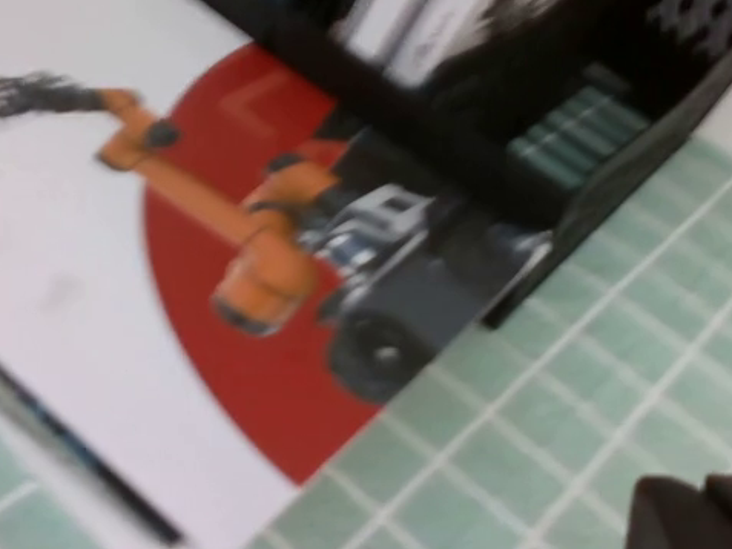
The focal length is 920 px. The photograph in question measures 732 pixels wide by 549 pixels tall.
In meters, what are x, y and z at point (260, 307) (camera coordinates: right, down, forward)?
(-0.040, 0.012, 0.347)

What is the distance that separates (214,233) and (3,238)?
79 millimetres

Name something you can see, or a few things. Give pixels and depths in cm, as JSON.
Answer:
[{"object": "book", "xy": [72, 247], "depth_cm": 34.3}, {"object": "bare table", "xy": [485, 491], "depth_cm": 39.2}]

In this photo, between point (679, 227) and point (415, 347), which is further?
point (679, 227)

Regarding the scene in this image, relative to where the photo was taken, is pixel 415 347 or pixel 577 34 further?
pixel 577 34

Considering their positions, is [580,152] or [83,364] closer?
[83,364]

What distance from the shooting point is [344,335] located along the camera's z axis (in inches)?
13.76

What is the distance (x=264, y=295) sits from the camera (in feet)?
1.156

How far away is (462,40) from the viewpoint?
42.6 centimetres

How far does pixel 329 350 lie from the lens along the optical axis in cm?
34.2

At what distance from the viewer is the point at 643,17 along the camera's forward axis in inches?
24.34

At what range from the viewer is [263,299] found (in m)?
0.350

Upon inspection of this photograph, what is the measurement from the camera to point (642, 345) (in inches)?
18.97

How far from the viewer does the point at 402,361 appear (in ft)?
1.146

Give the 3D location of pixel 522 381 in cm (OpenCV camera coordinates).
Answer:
(7.3, 5.0, 44.0)

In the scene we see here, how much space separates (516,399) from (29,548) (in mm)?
221

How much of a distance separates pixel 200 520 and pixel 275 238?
133mm

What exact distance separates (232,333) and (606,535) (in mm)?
184
